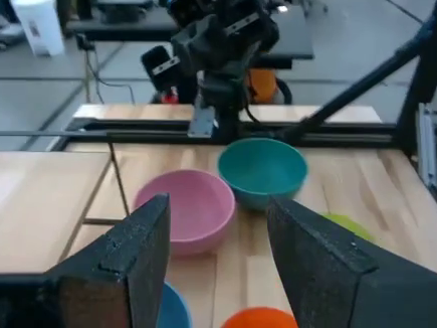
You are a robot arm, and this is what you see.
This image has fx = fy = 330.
**Question:** What lateral offset do the fingertips have to make up to be aligned with the pink bowl at x=182, y=208? Roughly is fine. Answer in a sentence.
**Answer:** The side-to-side move that centers the gripper on the pink bowl at x=182, y=208 is 1 in left.

**Question:** Does pointing the jaws straight at the pink bowl at x=182, y=208 require an upward or a downward shift in the gripper camera image? Answer in a sentence.
**Answer:** To aim directly at the pink bowl at x=182, y=208, the end effector must shift, in its own camera frame, down.

**Question:** Teleop check — nudging the hand 34 in forward, would it still be short of the pink bowl at x=182, y=208? Reply YES or NO.
**Answer:** NO

